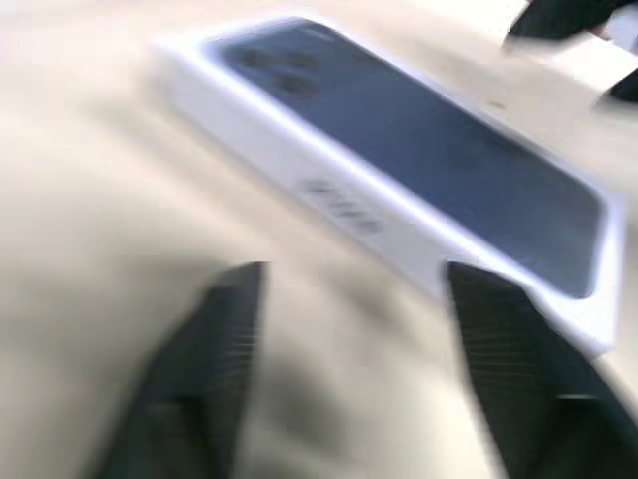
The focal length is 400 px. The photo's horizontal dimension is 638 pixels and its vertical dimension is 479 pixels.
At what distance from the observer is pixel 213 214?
0.446ft

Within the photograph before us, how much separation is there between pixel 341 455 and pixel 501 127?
15.4 cm

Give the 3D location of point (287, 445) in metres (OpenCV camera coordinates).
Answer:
(-0.008, 0.049, 0.094)

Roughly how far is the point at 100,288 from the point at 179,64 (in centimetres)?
8.4

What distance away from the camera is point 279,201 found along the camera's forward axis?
0.481 ft

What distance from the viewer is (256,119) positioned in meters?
0.133

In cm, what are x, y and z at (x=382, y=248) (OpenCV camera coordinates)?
(2.0, 0.2, 12.9)

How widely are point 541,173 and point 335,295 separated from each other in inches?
3.97

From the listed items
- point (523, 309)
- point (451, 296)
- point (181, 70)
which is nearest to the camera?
point (523, 309)

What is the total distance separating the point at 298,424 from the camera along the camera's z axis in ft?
0.321

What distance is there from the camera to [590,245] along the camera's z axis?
0.134 m

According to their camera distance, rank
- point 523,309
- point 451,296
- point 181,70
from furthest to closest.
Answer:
point 181,70 → point 451,296 → point 523,309

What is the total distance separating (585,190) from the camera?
16.2 cm

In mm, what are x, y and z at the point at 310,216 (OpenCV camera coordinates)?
(-3, -10, 144)

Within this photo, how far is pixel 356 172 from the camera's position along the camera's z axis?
12.2cm

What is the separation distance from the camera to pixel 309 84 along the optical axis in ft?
0.482

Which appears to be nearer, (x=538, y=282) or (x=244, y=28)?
(x=538, y=282)

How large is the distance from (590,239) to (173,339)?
139 mm

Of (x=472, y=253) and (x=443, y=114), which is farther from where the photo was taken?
(x=443, y=114)

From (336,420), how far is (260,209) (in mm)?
76

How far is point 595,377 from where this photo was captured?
6.5 cm

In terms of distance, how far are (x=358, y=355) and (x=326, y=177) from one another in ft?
0.186
